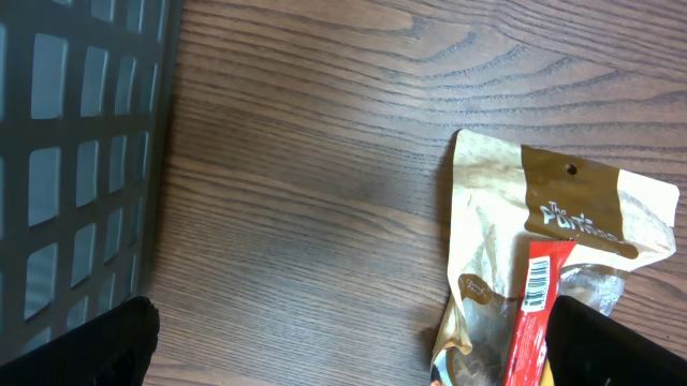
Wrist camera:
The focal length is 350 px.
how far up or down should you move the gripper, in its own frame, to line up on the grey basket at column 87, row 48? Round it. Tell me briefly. It's 6cm up in the gripper's frame.
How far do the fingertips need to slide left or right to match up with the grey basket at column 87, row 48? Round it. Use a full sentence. Measured sideways from the fingers, the position of the grey basket at column 87, row 48 is 10cm left.
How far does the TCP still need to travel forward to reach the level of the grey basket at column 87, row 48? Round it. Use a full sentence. Ignoring sideways offset, the grey basket at column 87, row 48 is ahead of the fingertips along the gripper's pointing direction by 8cm.
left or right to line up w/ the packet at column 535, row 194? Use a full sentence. For alignment with the packet at column 535, row 194, the direction of travel is right.
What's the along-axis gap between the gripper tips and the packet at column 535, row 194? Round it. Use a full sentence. For the fingertips to be even with the packet at column 535, row 194, the arm must advance 12cm.
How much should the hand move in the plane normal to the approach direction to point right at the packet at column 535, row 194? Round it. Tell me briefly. The gripper should go 12cm right and 2cm down.
